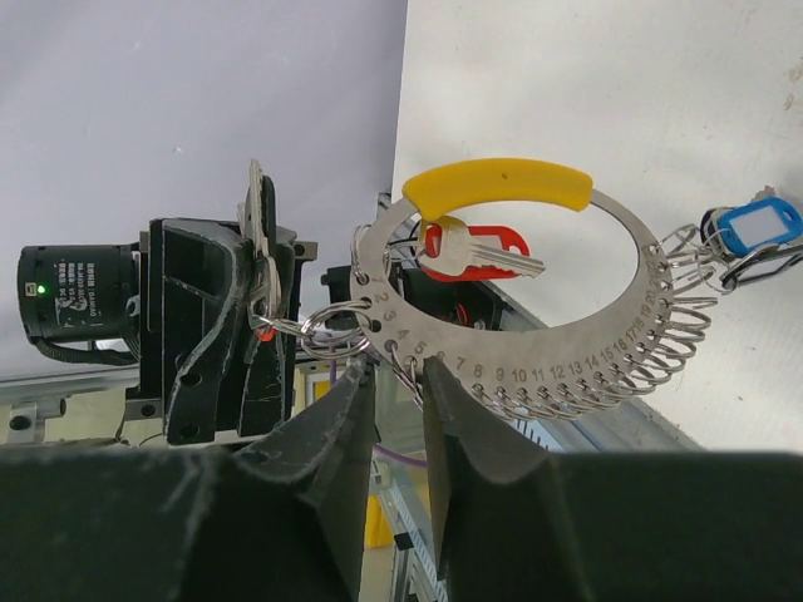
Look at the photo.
Robot, how far are your fingertips from the blue tag near (768, 220), in inches? Round it.
8 in
